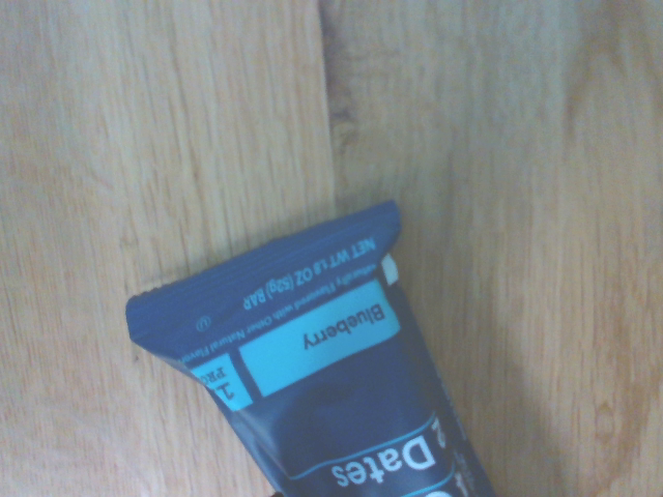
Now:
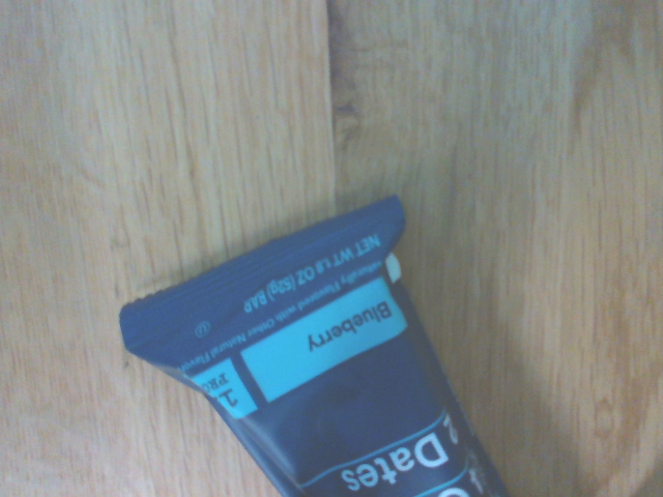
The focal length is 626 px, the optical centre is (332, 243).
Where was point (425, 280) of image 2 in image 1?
[423, 282]
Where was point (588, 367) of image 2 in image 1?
[588, 370]
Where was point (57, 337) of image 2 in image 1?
[70, 332]
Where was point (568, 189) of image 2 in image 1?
[567, 193]
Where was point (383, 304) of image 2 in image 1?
[377, 307]
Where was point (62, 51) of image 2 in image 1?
[71, 59]
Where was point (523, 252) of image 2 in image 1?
[521, 255]
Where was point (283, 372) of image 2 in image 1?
[276, 373]
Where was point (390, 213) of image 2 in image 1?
[383, 218]
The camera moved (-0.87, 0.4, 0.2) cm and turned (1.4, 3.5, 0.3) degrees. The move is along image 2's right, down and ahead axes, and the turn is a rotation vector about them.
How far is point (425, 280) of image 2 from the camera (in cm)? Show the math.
Same point in image 1: (423, 282)
Lens distortion: small
With the camera's turn undone = (423, 282) rotated by (-1.4, -3.5, -0.3) degrees = (385, 297)
Parallax in x = 385 - 425 = -40 px
Pixels from centre = 385 - 332 = 53 px
Depth = (focal length * move right - pixels from centre * move ahead) / parallax = (626 * (-0.87) - 53 * 0.2) / (-40) = (-544.62 - 10.6) / (-40) = -555.22 / (-40) = 13.9 cm
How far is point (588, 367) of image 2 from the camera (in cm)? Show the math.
Same point in image 1: (588, 370)
Lens distortion: small
With the camera's turn undone = (588, 370) rotated by (-1.4, -3.5, -0.3) degrees = (546, 382)
Parallax in x = 546 - 588 = -42 px
Pixels from centre = 546 - 332 = 214 px
Depth = (focal length * move right - pixels from centre * move ahead) / parallax = (626 * (-0.87) - 214 * 0.2) / (-42) = (-544.62 - 42.8) / (-42) = -587.42 / (-42) = 14.0 cm
